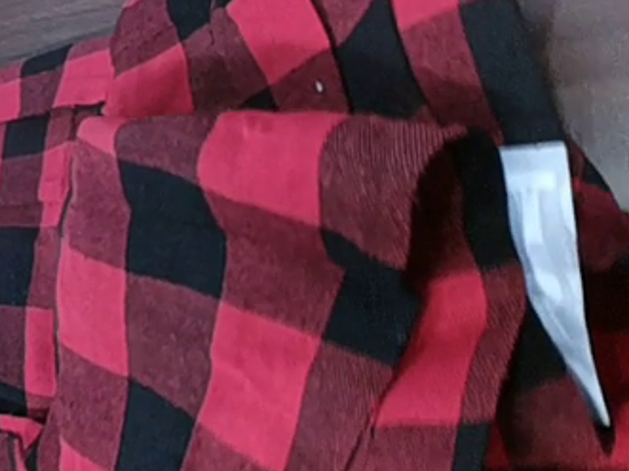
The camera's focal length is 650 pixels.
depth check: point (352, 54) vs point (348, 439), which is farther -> point (352, 54)
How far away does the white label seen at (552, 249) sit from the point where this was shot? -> 13.5 centimetres
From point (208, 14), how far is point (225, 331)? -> 11.6 centimetres
